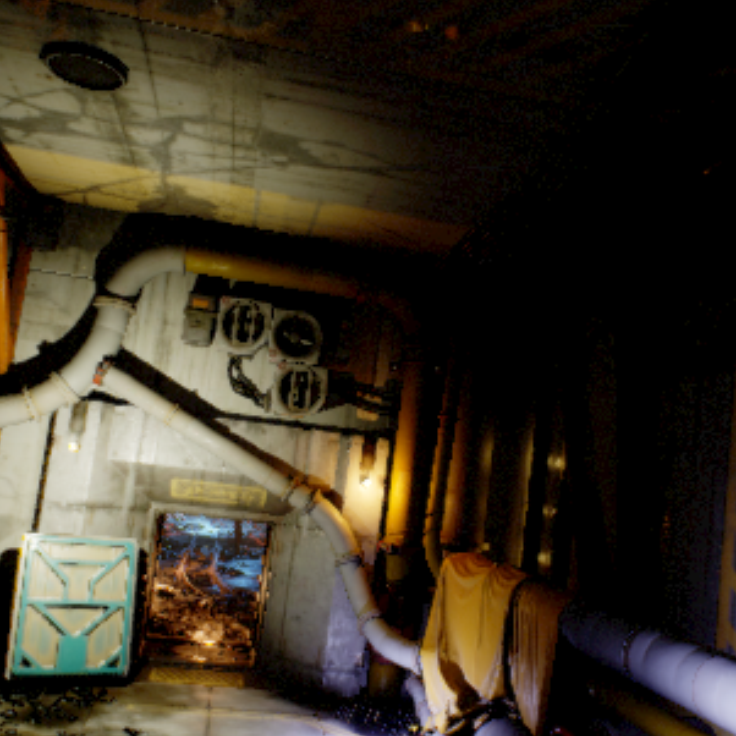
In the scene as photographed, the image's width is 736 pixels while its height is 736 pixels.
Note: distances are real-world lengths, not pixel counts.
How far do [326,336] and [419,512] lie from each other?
3314mm

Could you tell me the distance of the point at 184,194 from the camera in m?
11.5

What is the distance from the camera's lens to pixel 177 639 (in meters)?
13.8

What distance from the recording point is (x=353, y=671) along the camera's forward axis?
12081 mm

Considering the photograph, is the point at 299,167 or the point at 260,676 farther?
the point at 260,676

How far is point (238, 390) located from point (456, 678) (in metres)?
5.59

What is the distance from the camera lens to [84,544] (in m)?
11.3

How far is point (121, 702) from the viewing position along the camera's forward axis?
34.2ft

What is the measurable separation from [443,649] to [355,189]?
6.25 meters

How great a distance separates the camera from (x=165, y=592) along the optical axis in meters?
17.6

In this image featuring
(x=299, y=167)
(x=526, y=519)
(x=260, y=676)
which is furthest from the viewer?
(x=260, y=676)

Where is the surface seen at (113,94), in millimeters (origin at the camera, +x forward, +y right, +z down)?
(8570, -2751, -2951)

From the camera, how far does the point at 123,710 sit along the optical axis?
10132 millimetres

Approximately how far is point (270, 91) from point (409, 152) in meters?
1.84

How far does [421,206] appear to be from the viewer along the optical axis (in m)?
10.8

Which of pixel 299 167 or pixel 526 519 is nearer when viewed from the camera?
pixel 299 167

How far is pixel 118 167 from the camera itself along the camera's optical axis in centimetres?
1075

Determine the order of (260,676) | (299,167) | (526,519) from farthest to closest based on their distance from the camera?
1. (260,676)
2. (526,519)
3. (299,167)

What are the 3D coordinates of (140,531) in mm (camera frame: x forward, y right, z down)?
(12346, -3612, 2612)

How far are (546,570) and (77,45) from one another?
883 centimetres

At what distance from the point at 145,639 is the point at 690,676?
415 inches

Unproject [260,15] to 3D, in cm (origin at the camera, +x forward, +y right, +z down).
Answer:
(676, -92, -298)
